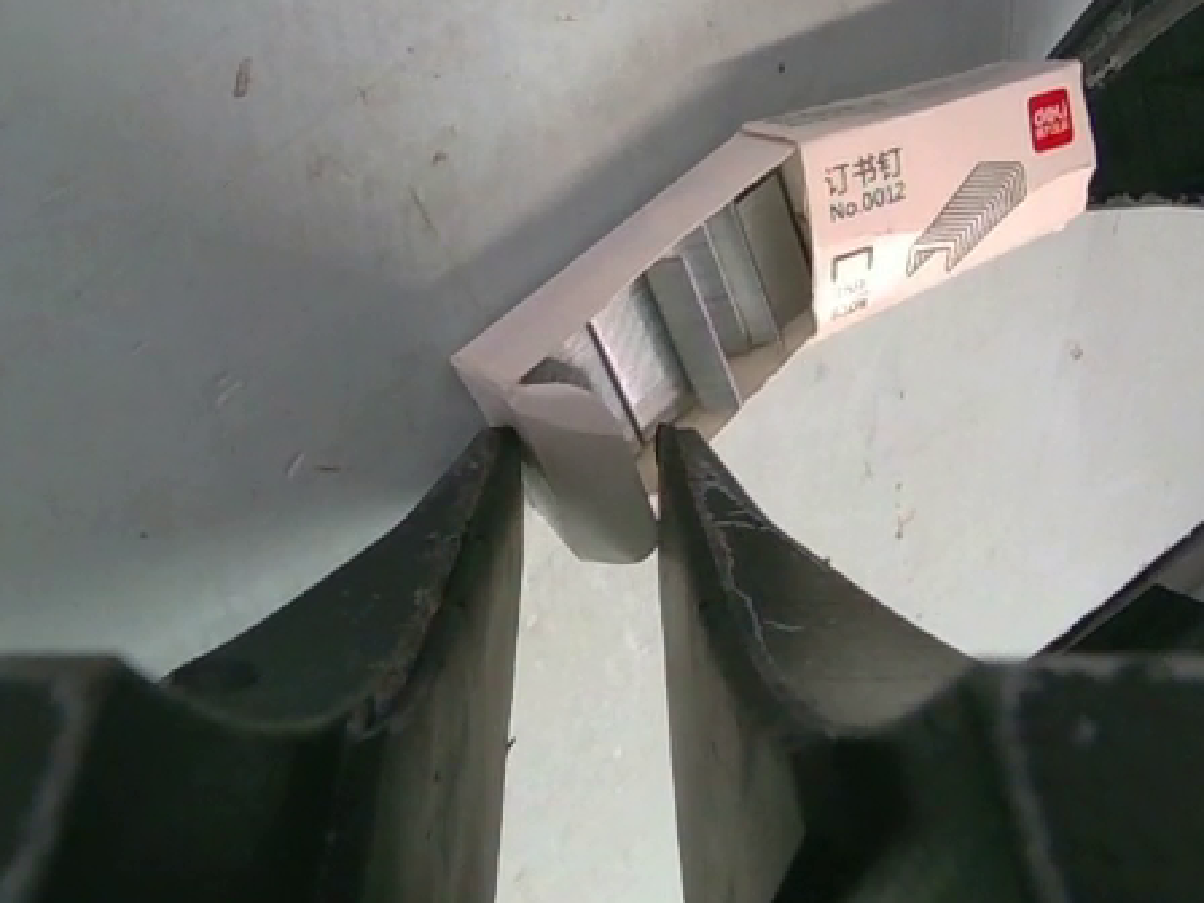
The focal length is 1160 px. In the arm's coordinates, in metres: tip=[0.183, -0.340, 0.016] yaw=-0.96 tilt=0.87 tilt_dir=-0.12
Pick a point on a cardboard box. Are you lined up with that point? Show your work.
Cardboard box: pixel (872, 192)
Going straight down, the gripper lands at: (585, 452)
Gap right in the picture ≈ 0.042 m
Gap up in the picture ≈ 0.030 m
Picture right, in the arm's axes = (cos(yaw), sin(yaw)) = (cos(-0.96), sin(-0.96)) = (0.574, -0.819)
Picture up, in the arm's axes = (-sin(yaw), cos(yaw)) = (0.819, 0.574)
Move = gap right × picture right + gap up × picture up = 0.042 × (0.574, -0.819) + 0.030 × (0.819, 0.574) = (0.049, -0.017) m
Target = tip + move = (0.183, -0.340) + (0.049, -0.017) = (0.232, -0.357) m
Distance to move = √(0.049² + (-0.017)²) = 0.052 m
Lined up (within 0.02 m)? 0.052 ≥ 0.02, so no
